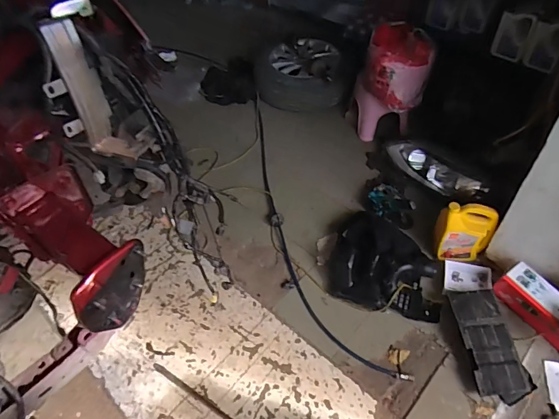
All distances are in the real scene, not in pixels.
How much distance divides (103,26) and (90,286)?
0.45 m

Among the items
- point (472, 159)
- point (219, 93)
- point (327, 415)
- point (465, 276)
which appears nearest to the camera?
point (327, 415)

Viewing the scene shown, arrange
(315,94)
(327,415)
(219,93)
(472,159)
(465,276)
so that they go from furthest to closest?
1. (219,93)
2. (315,94)
3. (472,159)
4. (465,276)
5. (327,415)

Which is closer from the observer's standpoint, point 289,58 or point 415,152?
point 415,152

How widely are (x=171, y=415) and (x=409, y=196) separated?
1.37 m

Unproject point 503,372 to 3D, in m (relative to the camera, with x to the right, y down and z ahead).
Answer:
(0.747, 0.542, 1.333)

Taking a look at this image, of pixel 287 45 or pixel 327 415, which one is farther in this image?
pixel 287 45

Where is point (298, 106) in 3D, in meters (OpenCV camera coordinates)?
(0.107, -0.576, 2.279)

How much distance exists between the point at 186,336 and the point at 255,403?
35.8 cm

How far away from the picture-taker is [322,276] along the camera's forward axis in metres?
1.65

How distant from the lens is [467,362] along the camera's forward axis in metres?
1.37

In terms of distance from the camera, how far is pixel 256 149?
2.18 m

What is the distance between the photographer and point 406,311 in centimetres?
152.4

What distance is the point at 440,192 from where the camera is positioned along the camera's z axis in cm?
185.5

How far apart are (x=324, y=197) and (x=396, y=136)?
540 millimetres

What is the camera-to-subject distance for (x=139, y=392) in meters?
1.43

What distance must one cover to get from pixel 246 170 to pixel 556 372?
152.6 centimetres

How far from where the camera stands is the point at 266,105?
2.39 m

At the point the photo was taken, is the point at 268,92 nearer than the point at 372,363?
No

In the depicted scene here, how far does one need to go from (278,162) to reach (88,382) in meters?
1.26

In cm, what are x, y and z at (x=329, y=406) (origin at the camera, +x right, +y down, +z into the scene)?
(16.9, 65.8, 136.0)

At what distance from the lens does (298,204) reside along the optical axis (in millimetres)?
1924

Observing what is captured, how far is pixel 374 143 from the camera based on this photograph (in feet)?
6.92
